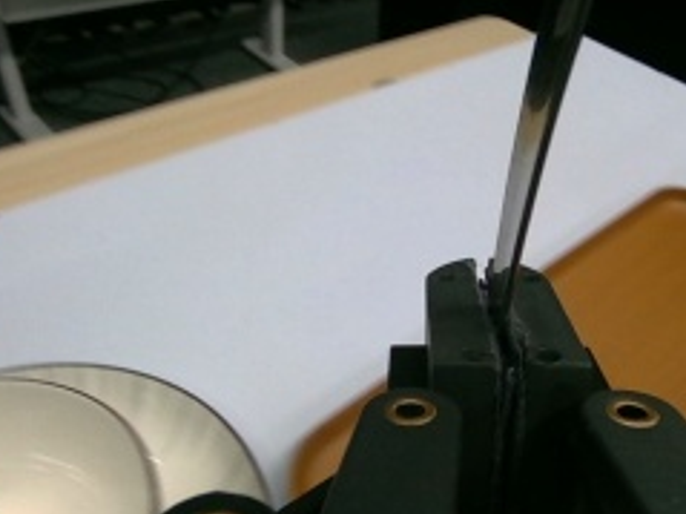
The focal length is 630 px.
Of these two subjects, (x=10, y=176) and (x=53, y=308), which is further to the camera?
(x=10, y=176)

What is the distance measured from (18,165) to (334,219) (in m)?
0.227

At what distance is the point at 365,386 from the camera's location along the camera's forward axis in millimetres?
315

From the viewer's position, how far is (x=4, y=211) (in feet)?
1.307

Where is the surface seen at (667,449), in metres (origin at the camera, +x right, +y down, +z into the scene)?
(0.034, 0.020, 0.061)

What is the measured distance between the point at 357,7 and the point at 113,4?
3.292 feet

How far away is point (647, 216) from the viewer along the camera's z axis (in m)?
0.429

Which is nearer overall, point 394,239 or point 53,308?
point 53,308

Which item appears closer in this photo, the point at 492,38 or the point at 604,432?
the point at 604,432

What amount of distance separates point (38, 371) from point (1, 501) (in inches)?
2.43

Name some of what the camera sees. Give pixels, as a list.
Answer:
- handle (538,113)

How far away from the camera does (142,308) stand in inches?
13.71

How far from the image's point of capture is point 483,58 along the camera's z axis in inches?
24.30

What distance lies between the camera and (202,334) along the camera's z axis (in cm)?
33.6

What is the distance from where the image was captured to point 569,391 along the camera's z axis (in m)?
0.076

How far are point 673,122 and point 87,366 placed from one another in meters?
0.523

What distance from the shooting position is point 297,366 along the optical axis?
0.324 meters

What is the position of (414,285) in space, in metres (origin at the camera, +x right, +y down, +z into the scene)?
(0.044, 0.017, 0.371)
